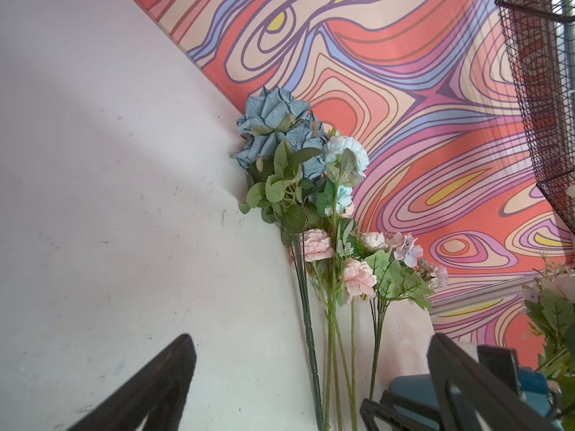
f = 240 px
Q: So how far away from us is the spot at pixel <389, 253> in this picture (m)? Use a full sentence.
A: Looking through the camera, the spot at pixel <389, 253> is about 0.406 m away.
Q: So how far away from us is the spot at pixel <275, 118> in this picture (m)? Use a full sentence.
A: Looking through the camera, the spot at pixel <275, 118> is about 0.308 m away.
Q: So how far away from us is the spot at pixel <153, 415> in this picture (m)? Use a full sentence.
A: Looking through the camera, the spot at pixel <153, 415> is about 0.083 m away.
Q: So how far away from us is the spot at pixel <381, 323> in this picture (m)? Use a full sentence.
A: Looking through the camera, the spot at pixel <381, 323> is about 0.404 m away.
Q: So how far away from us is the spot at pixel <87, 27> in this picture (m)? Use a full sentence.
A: Looking through the camera, the spot at pixel <87, 27> is about 0.279 m away.
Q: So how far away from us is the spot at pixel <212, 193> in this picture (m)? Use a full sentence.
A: Looking through the camera, the spot at pixel <212, 193> is about 0.310 m away.
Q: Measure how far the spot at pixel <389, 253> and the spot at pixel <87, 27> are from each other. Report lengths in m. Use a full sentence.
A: A string stretched from the spot at pixel <389, 253> to the spot at pixel <87, 27> would measure 0.483 m.
